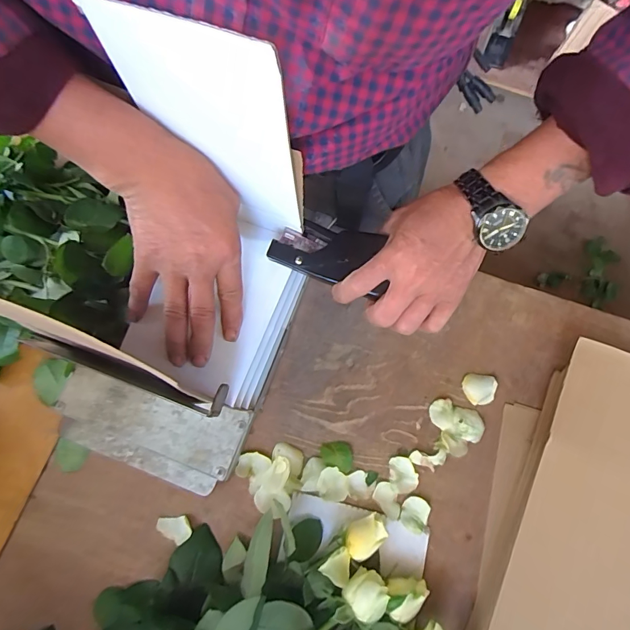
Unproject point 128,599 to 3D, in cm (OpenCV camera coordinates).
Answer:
(-19.7, 30.1, 43.2)

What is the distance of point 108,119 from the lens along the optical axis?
271 millimetres

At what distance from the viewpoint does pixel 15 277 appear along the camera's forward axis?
46.1 cm

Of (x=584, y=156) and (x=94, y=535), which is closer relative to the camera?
(x=584, y=156)

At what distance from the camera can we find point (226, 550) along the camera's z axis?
449mm

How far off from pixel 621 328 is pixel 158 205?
1.760 feet

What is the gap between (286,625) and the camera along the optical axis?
1.283ft

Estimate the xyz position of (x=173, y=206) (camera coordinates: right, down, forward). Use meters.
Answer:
(-0.105, -0.080, 0.304)

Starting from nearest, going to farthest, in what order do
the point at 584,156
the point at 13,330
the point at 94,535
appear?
the point at 584,156
the point at 13,330
the point at 94,535

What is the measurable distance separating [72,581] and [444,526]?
416 mm

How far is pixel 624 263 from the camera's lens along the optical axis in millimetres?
1245

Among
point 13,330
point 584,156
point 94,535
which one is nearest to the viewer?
point 584,156

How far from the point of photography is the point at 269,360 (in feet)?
1.556

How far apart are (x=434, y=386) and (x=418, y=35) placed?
0.370 meters

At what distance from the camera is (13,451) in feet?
1.582

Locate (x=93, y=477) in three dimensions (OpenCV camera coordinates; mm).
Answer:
(-259, 190, 479)

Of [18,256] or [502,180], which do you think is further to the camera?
[18,256]

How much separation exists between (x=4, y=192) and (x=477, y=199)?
504 millimetres

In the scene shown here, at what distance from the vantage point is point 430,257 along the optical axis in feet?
1.088

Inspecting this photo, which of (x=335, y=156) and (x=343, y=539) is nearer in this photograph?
(x=335, y=156)

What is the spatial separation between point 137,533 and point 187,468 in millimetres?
95

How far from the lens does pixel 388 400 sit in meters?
0.487

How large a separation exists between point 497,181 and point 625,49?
0.111m
